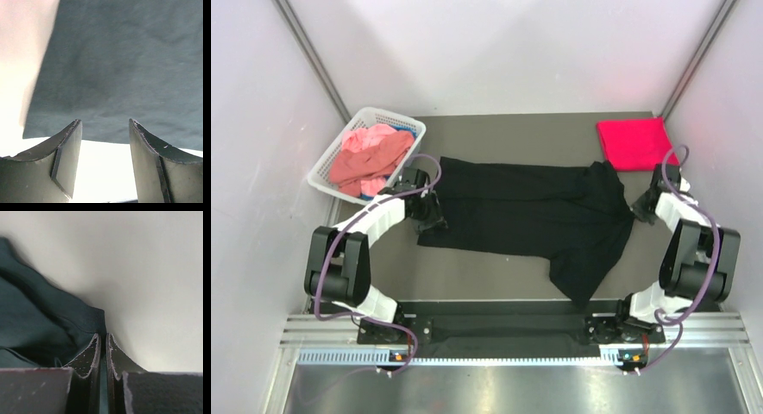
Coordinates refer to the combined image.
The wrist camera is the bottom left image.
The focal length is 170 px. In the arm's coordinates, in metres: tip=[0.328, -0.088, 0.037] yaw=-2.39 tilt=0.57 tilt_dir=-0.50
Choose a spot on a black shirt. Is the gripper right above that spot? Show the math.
Black shirt: at (23, 325)
Where the gripper would land: (109, 326)
Error right in the picture ≈ -0.076 m
Error up in the picture ≈ 0.007 m
Picture right, in the arm's axes = (cos(yaw), sin(yaw)) = (cos(-2.39), sin(-2.39)) = (-0.731, -0.683)
Picture up, in the arm's axes = (-sin(yaw), cos(yaw)) = (0.683, -0.731)
Move = error right * picture right + error up * picture up = -0.076 * (-0.731, -0.683) + 0.007 * (0.683, -0.731) = (0.060, 0.047) m
Target = tip + move = (0.328, -0.088) + (0.060, 0.047) = (0.388, -0.041) m
Distance to move = sqrt(0.060^2 + 0.047^2) = 0.076 m
Lined up (within 0.02 m)? 0.076 >= 0.02, so no
